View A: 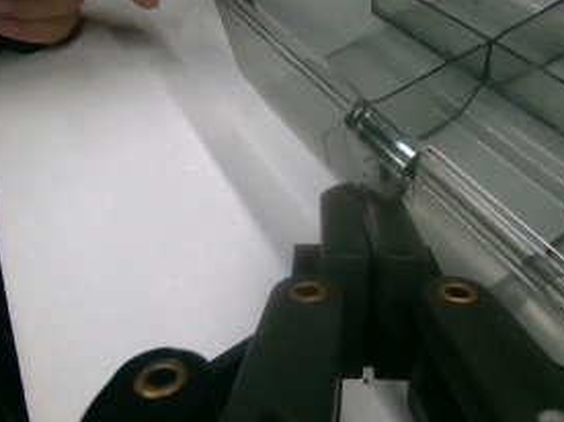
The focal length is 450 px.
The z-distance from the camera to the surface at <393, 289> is 75 mm.
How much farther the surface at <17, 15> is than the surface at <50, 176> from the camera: 43 mm.
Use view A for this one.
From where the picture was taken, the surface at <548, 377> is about 51 mm away.
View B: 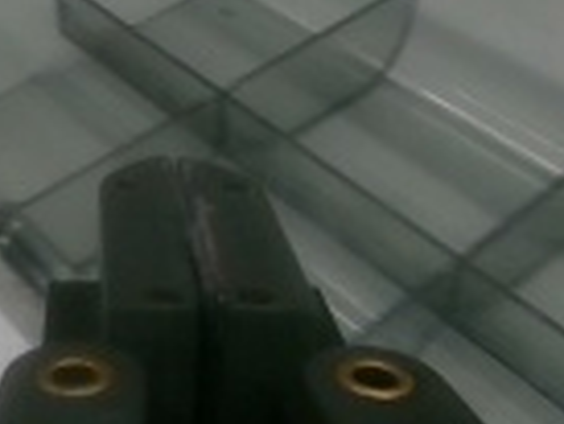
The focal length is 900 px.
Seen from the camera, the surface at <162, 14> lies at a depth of 245 mm.
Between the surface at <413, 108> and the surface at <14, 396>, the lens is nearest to the surface at <14, 396>.
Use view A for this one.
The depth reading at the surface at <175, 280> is 133 mm.
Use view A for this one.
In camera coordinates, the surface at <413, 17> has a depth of 156 mm.
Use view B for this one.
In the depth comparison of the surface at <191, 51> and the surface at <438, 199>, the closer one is the surface at <438, 199>.
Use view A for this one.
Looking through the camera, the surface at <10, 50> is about 234 mm away.
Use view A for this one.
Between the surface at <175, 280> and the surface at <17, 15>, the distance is 165 mm.
